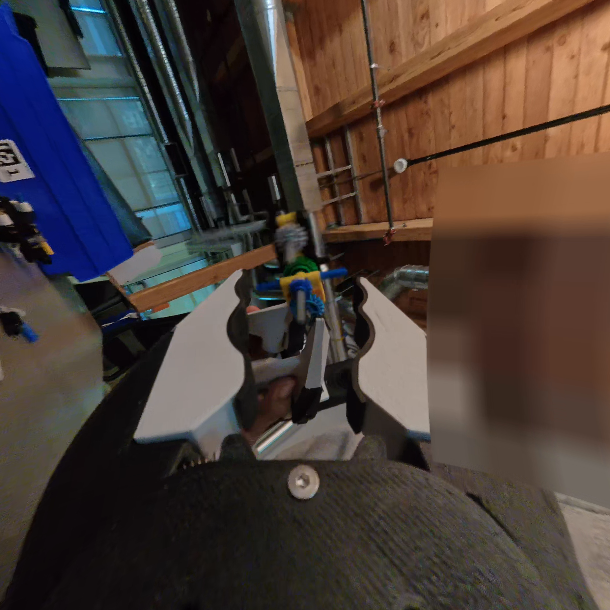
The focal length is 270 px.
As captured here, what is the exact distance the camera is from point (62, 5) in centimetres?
394.1

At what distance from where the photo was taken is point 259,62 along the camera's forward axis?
8.155ft

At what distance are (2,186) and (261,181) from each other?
433.1 centimetres

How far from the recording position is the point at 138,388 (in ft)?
0.240

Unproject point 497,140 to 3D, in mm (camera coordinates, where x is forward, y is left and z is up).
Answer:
(1961, -1446, 1243)

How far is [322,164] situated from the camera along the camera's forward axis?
11.403 feet

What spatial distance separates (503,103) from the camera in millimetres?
1941

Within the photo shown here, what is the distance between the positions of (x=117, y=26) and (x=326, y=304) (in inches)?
242.94

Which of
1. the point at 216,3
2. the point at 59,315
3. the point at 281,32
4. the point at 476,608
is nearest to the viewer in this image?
the point at 476,608

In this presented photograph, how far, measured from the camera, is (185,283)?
282.5cm

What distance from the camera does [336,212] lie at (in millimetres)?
3682

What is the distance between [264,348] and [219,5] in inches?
200.99

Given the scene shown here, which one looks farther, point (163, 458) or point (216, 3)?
point (216, 3)

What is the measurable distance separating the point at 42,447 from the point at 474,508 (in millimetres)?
206

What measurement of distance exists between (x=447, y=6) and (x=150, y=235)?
293.0 centimetres

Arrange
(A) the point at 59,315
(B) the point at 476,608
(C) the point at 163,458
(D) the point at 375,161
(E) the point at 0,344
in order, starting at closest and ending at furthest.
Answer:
(B) the point at 476,608 < (C) the point at 163,458 < (E) the point at 0,344 < (A) the point at 59,315 < (D) the point at 375,161

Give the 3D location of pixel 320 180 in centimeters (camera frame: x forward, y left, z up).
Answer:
(350.3, -20.6, 167.2)

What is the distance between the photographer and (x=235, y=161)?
4366 mm

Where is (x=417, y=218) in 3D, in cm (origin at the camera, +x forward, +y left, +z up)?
(279.4, -119.0, 92.8)

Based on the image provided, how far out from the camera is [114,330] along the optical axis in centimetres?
147.6

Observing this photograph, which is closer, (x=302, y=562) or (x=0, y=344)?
(x=302, y=562)

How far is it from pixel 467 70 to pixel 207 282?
2.976 metres
